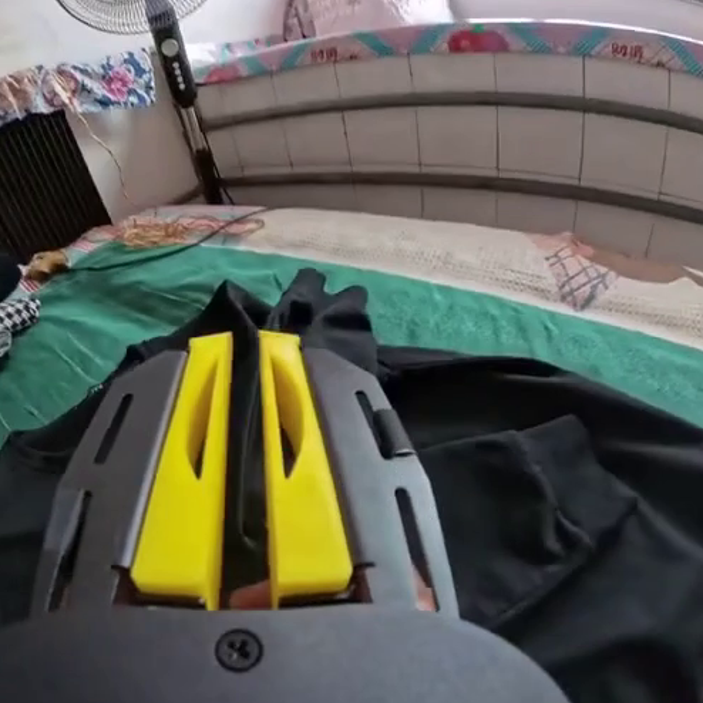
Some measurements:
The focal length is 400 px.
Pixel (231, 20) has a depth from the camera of 176.1 cm.
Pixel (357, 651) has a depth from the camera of 4.7 cm.
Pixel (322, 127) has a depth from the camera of 144.0 cm.
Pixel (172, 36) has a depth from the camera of 98.1 cm.
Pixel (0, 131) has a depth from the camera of 83.1 cm.
